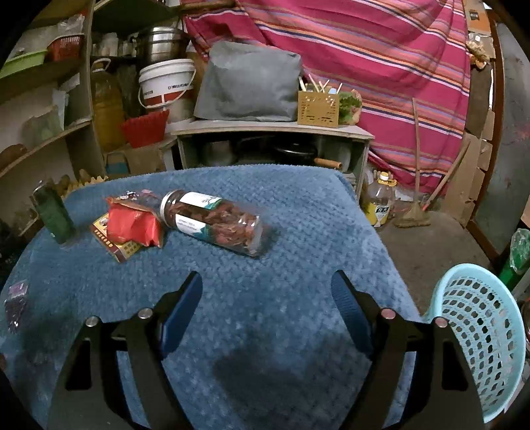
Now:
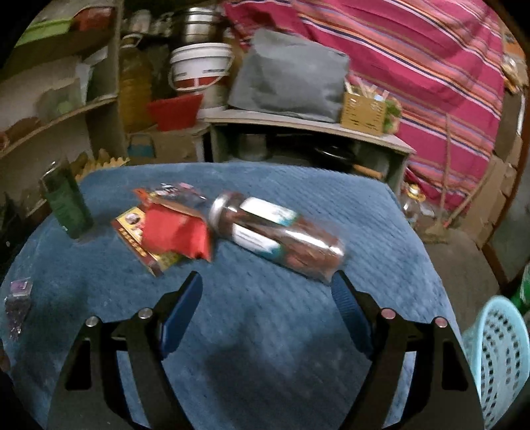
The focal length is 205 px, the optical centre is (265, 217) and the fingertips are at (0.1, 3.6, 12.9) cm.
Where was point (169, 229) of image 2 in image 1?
[127, 222]
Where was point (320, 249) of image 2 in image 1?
[240, 225]
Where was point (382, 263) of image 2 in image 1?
[312, 237]
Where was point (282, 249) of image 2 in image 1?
[210, 229]
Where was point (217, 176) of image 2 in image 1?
[174, 181]
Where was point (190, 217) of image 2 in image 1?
[143, 212]
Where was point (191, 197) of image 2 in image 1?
[151, 200]
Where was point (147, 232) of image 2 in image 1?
[110, 227]
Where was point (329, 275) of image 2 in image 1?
[251, 248]
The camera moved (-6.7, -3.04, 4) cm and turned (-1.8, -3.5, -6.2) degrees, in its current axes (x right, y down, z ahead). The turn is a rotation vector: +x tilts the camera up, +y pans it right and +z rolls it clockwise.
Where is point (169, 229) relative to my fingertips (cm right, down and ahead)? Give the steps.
Match in image 1: (127, 222)
Lens distortion: too large to triangulate
Depth ≈ 19.0 cm
Right of the camera ≈ -9.7 cm
Down from the camera ≈ 1.2 cm
Offset = (right, down, depth) - fingertips = (-9.7, 1.2, 19.0) - (0.1, 3.6, 12.9) = (-9.8, -2.4, 6.1) cm
Would the fingertips close on that exact spot? no
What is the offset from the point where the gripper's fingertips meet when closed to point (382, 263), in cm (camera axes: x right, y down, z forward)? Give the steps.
Match in image 1: (312, 237)
Lens distortion: too large to triangulate
Depth ≈ 21.2 cm
Right of the camera ≈ 14.0 cm
Down from the camera ≈ 5.5 cm
Offset = (right, down, depth) - fingertips = (14.0, 5.5, 21.2) - (0.1, 3.6, 12.9) = (13.9, 1.9, 8.3) cm
Would the fingertips close on that exact spot? no
